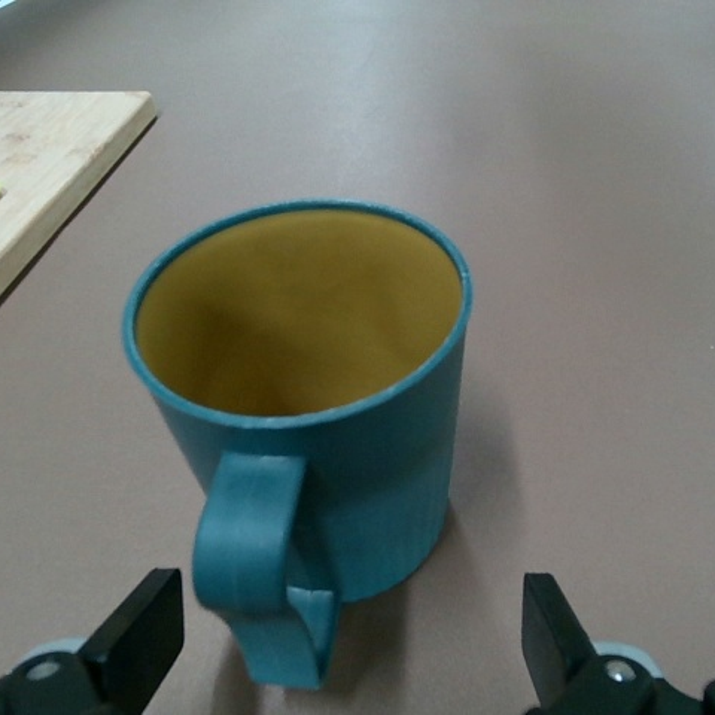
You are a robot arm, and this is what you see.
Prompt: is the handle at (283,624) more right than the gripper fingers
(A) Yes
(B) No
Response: B

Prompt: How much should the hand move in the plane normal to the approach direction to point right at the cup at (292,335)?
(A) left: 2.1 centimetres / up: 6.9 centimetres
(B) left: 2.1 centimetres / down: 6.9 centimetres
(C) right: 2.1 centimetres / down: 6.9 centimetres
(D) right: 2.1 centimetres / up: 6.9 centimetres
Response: A

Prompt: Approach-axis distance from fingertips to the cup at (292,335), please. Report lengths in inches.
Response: 1.0 inches

